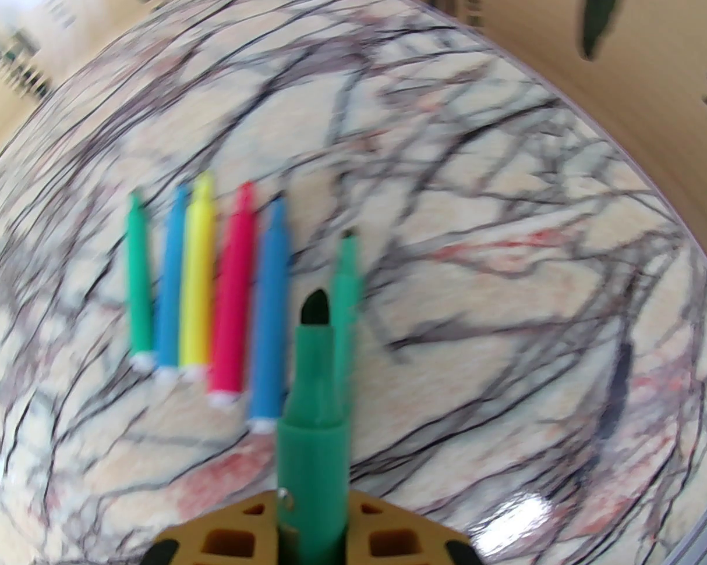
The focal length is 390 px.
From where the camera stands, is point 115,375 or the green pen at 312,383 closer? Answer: green pen at 312,383
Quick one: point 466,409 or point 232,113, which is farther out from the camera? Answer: point 232,113
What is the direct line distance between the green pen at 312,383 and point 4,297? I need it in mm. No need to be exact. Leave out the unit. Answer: 331
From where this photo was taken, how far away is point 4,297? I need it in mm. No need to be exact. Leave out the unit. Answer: 229
